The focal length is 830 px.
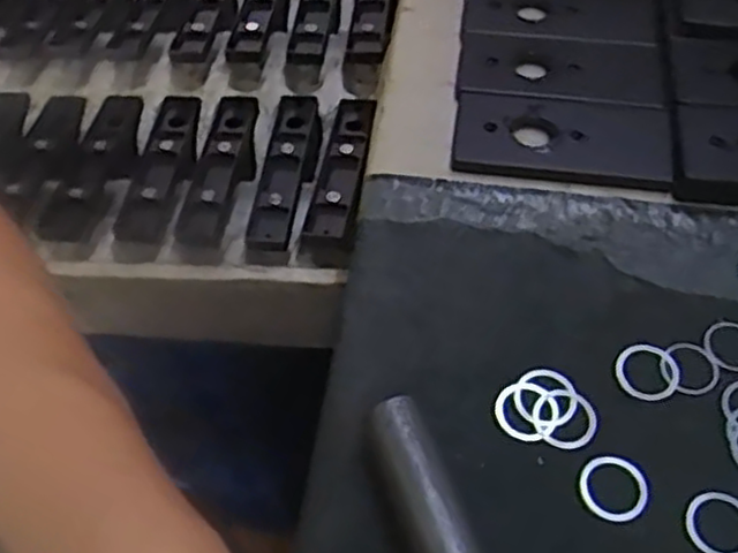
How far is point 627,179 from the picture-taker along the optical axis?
1.321ft

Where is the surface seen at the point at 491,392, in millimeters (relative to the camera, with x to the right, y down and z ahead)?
(51, 48, 349)

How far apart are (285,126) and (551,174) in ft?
0.931

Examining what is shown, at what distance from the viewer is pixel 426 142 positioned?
421 millimetres

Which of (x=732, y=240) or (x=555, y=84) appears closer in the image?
(x=732, y=240)

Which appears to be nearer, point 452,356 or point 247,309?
point 452,356

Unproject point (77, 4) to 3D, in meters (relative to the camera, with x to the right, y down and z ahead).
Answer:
(-0.260, -0.243, 0.737)

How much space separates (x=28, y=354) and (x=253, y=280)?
0.865 feet

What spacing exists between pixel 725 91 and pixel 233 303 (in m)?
0.333

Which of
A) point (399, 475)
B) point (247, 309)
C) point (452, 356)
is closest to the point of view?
point (399, 475)

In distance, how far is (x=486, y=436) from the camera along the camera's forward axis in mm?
337

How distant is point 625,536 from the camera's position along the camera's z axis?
31.5 cm

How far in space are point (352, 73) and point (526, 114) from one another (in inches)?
12.11

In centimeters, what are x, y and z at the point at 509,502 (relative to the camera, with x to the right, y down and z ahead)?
(5.3, 8.6, 32.0)

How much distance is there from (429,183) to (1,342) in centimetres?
21.0

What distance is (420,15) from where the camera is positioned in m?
0.482

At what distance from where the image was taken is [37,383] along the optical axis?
273mm

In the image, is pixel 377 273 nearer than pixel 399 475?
No

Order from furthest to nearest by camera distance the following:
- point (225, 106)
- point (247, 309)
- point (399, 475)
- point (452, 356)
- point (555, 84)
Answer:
point (225, 106) → point (247, 309) → point (555, 84) → point (452, 356) → point (399, 475)

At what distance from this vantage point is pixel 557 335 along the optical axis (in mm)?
362

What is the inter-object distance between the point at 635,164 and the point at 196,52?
0.390 metres

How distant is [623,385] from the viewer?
0.349 meters

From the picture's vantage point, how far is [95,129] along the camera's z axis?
64.9 centimetres
